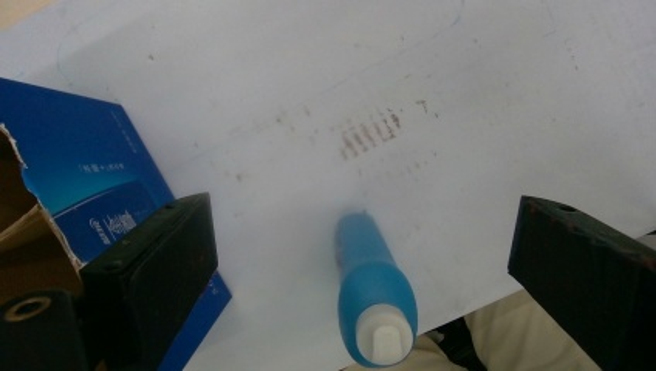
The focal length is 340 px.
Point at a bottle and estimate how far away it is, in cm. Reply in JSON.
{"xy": [375, 302], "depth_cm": 20.1}
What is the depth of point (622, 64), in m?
0.357
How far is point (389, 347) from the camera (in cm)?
18.7
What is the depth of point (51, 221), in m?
0.209
